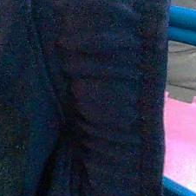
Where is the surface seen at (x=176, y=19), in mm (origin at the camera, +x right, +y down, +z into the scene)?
(23, -23, 101)

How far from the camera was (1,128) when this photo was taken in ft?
0.29

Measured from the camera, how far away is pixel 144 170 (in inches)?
4.10

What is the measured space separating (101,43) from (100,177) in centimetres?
4.2

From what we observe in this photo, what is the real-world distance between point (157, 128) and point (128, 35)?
28 mm

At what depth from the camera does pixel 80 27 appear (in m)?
0.10

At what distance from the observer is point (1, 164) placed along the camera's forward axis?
0.08 m

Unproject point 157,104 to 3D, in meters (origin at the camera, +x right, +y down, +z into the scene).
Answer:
(0.017, 0.002, 0.100)

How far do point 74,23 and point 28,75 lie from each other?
22mm

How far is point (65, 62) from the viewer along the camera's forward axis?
0.343 ft

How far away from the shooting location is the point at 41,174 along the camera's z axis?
118 mm

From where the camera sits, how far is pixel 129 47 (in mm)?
96

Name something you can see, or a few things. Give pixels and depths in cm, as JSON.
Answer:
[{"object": "garment", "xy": [75, 145], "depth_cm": 11.2}]

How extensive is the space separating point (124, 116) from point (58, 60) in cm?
2.6

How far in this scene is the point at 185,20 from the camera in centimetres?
10.1
